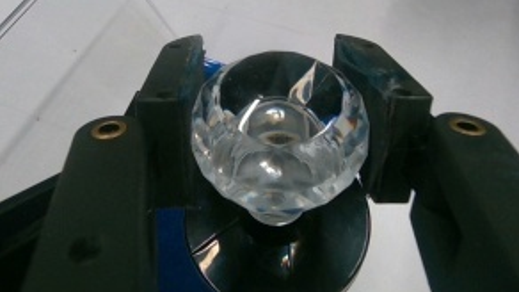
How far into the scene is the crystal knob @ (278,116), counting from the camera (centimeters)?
9.7 centimeters, roughly.
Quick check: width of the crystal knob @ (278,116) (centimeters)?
I'd estimate 4.1 centimeters.
